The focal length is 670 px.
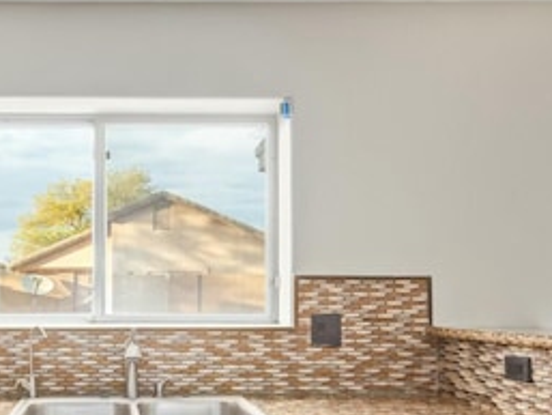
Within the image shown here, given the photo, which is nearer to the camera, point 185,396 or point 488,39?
point 185,396

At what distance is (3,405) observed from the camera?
2112 millimetres

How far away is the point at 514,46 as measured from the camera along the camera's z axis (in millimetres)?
2924

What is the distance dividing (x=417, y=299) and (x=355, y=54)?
97cm

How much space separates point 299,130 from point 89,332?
112cm

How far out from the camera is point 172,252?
2.67 m

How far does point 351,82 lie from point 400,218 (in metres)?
0.55

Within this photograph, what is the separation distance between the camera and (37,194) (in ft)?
8.43

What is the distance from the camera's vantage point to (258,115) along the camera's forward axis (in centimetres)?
279

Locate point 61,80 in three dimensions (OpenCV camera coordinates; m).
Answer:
(-0.82, -0.49, 2.50)

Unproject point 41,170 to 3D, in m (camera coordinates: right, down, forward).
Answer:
(-0.94, -0.15, 2.59)

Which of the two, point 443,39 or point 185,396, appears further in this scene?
point 443,39

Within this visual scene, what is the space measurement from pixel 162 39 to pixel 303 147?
0.68 metres

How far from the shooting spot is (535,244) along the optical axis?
2852mm

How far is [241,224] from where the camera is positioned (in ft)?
9.06

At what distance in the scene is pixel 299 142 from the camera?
269 cm

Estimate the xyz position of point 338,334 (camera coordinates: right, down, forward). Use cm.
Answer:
(22, 49, 262)

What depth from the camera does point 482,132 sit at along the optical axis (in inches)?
113

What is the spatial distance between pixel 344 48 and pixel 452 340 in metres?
1.17

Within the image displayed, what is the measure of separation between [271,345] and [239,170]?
719mm
